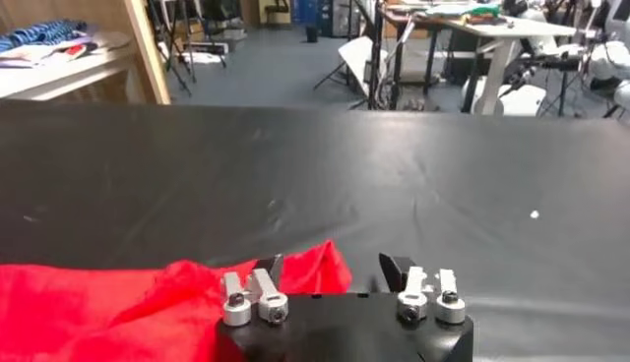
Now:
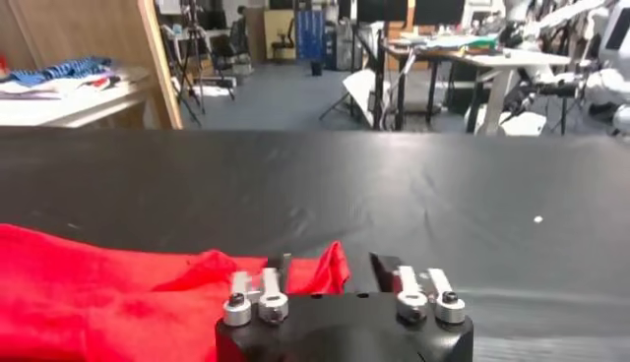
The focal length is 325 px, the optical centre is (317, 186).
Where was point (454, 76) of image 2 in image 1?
[453, 45]
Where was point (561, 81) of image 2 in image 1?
[565, 53]
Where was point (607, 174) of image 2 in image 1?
[609, 162]
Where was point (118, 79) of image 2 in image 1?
[95, 45]
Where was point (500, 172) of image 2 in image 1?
[497, 159]
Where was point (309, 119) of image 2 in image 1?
[303, 89]
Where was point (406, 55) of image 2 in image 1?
[404, 22]
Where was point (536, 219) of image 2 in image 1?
[533, 215]
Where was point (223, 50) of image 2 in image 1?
[215, 13]
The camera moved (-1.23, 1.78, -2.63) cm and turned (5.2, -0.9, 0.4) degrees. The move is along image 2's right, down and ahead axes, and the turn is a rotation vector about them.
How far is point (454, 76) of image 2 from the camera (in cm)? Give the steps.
Same point in image 1: (453, 45)
Lens distortion: small
Without the rotation = (453, 45) rotated by (-5.2, 0.9, -0.4) degrees = (453, 77)
Disparity in x = 453 - 454 = -1 px, too small to triangulate
Estimated depth ≈ 344.2 cm
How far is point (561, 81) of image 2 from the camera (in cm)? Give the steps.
Same point in image 1: (565, 53)
Lens distortion: small
Without the rotation = (565, 53) rotated by (-5.2, 0.9, -0.4) degrees = (564, 83)
Disparity in x = 564 - 561 = 3 px, too small to triangulate
Estimated depth ≈ 117.6 cm
